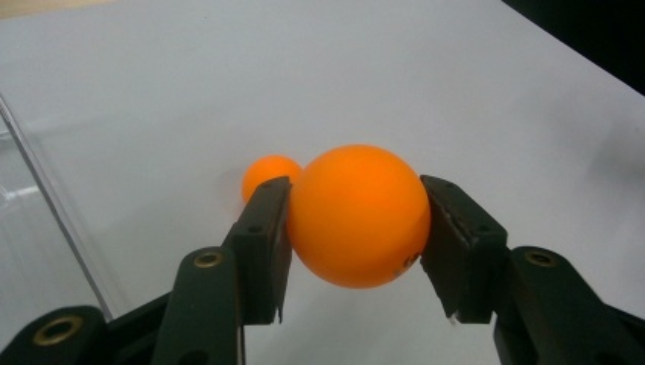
Looking through the camera, the surface at (502, 265) is about 6.9 centimeters away.
The estimated distance from the surface at (324, 283) to the orange ball seen at (358, 213) is 14.0 centimeters.
From the lens, the orange ball seen at (358, 213) is about 6.8 centimeters away.
A straight line from the surface at (502, 265) to the surface at (385, 57) would be 30.2 centimeters long.
The surface at (92, 46) appears at a camera distance of 24.9 centimeters.
The direct distance between the surface at (517, 25) and the surface at (92, 46) works out to 49.5 centimeters.
